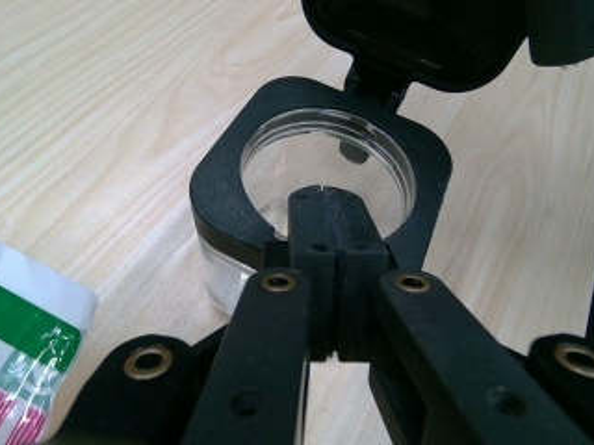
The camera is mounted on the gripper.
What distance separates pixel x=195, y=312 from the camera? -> Somewhere near 184 mm.
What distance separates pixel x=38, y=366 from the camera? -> Somewhere near 109 mm.
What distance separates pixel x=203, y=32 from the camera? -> Somewhere near 288 mm.
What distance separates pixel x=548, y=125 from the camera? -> Somewhere near 285 mm.
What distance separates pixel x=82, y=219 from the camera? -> Somewhere near 200 mm.
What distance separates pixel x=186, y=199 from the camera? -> Somewhere near 214 mm.
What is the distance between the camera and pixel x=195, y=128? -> Depth: 240 mm.
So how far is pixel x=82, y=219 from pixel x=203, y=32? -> It comes to 166 mm.
